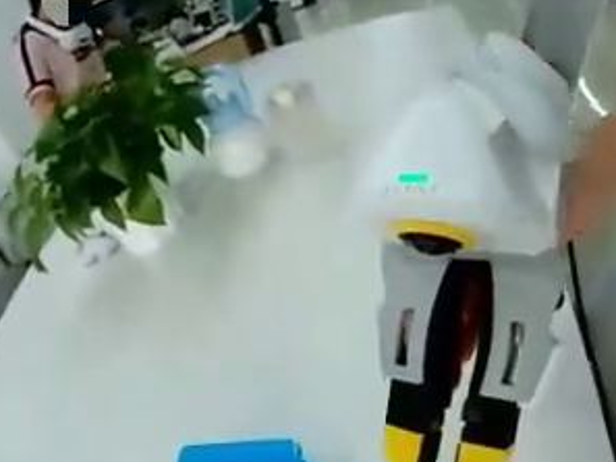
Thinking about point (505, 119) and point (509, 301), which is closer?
point (505, 119)

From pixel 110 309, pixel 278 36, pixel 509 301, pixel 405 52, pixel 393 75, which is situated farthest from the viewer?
pixel 278 36

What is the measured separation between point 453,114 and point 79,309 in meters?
0.784

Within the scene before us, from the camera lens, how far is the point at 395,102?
0.829m

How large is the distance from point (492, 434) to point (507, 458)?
1.3 centimetres

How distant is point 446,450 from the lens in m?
0.306

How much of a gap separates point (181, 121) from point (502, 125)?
594mm

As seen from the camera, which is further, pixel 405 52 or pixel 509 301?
pixel 405 52

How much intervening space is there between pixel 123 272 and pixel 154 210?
178 mm

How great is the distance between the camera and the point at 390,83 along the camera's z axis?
35.98 inches

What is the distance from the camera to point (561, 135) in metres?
0.120

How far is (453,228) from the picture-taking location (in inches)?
5.01

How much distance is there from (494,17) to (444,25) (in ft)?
9.030

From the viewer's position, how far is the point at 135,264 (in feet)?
2.456

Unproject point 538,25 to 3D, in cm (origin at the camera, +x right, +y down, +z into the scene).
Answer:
(61.7, -62.2, 104.7)

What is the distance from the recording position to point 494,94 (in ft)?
0.403

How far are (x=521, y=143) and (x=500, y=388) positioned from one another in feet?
0.325

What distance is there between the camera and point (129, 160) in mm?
600

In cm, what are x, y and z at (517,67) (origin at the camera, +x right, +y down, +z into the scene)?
(6.0, -5.2, 11.6)

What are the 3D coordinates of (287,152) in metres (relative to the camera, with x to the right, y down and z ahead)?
(-0.042, -0.143, 0.803)

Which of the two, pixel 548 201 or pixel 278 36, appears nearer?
pixel 548 201

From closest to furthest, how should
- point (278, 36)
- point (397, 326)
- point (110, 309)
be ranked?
1. point (397, 326)
2. point (110, 309)
3. point (278, 36)

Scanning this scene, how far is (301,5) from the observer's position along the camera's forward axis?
562.9 centimetres
